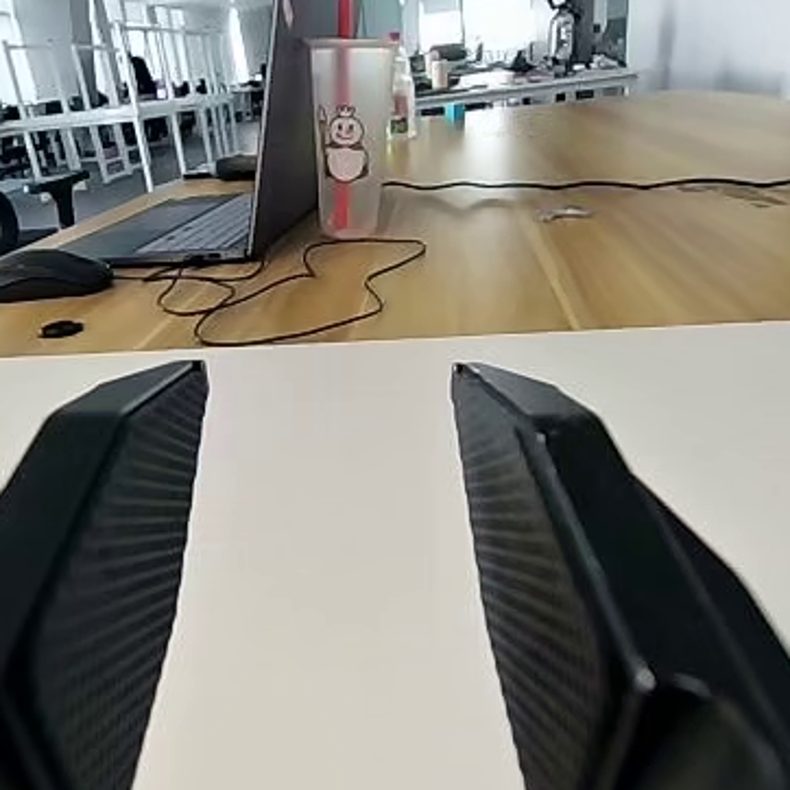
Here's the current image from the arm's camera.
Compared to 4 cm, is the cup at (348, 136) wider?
yes
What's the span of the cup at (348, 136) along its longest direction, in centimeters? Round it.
16
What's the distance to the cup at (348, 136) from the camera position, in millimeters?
568
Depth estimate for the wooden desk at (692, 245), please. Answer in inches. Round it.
19
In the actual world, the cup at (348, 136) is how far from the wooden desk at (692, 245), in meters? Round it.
0.29
